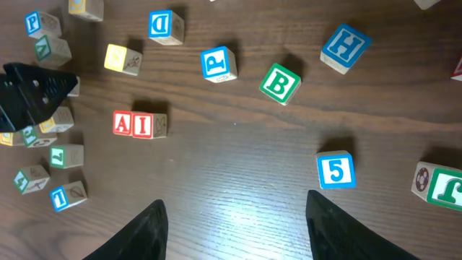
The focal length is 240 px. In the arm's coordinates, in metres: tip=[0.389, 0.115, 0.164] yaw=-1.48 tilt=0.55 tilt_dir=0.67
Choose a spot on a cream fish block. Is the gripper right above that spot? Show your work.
Cream fish block: at (123, 61)
Where the gripper would land: (278, 164)
Offset right in the image ≈ -0.183 m
Offset up in the image ≈ 0.120 m
Image right, in the arm's axes = (cos(yaw), sin(yaw)) = (cos(-1.48), sin(-1.48)) = (0.091, -0.996)
Image up, in the arm's axes = (-sin(yaw), cos(yaw)) = (0.996, 0.091)
Move = offset right * image right + offset up * image up = -0.183 * (0.091, -0.996) + 0.120 * (0.996, 0.091) = (0.103, 0.193) m
Target = tip + move = (0.389, 0.115) + (0.103, 0.193) = (0.492, 0.308) m
Length of the move = sqrt(0.103^2 + 0.193^2) = 0.219 m
Lined up (within 0.02 m)? 0.219 >= 0.02, so no
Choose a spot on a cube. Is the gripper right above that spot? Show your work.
Cube: at (166, 31)
Where the gripper would land: (278, 164)
Offset right in the image ≈ -0.121 m
Offset up in the image ≈ 0.148 m
Image right, in the arm's axes = (cos(yaw), sin(yaw)) = (cos(-1.48), sin(-1.48)) = (0.091, -0.996)
Image up, in the arm's axes = (-sin(yaw), cos(yaw)) = (0.996, 0.091)
Move = offset right * image right + offset up * image up = -0.121 * (0.091, -0.996) + 0.148 * (0.996, 0.091) = (0.136, 0.134) m
Target = tip + move = (0.389, 0.115) + (0.136, 0.134) = (0.525, 0.249) m
Length of the move = sqrt(0.136^2 + 0.134^2) = 0.191 m
Lined up (within 0.02 m)? 0.191 >= 0.02, so no
